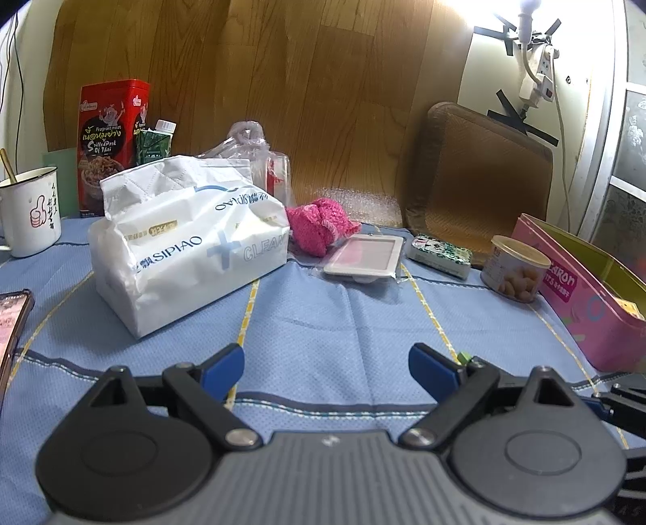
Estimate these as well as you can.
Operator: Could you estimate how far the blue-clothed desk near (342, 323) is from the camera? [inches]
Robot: 9 inches
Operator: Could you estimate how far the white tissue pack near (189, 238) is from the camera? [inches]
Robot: 8 inches
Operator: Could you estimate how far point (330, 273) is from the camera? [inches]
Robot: 11 inches
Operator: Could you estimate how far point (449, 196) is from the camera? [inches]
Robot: 20 inches
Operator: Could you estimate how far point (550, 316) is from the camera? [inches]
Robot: 12 inches
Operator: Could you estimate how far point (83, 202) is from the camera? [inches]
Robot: 12 inches
